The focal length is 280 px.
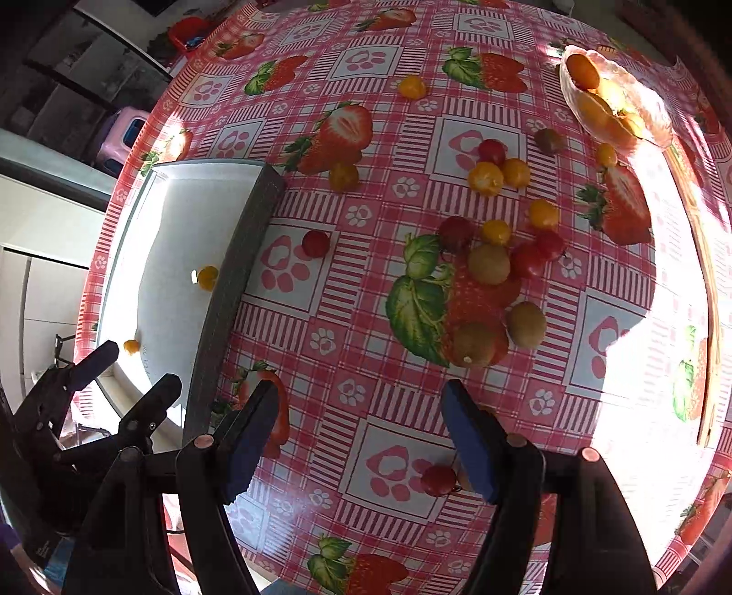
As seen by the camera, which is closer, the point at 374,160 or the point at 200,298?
the point at 374,160

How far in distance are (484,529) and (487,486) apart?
0.485 feet

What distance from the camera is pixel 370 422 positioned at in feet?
0.593

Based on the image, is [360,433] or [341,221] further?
[341,221]

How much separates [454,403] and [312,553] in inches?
8.35

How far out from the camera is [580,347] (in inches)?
5.71

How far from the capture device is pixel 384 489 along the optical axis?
172 mm

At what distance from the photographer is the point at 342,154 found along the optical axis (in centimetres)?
20.8

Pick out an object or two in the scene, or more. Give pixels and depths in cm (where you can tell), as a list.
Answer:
- glass bowl [650,124]
- pink checked strawberry-print cloth [366,366]: 18.6 cm
- red cherry tomato [438,479]: 14.8 cm

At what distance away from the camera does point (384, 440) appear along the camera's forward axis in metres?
0.177

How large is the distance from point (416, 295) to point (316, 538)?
217 mm

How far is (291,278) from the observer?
0.208 meters

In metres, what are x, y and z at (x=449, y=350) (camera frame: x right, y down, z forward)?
(0.058, 0.024, 0.172)

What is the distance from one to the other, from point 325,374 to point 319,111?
24.2 cm

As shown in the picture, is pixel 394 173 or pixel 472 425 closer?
pixel 472 425

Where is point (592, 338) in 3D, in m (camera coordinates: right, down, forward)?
(0.160, 0.018, 0.143)

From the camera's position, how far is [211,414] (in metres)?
0.220

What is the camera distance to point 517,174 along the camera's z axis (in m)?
0.154
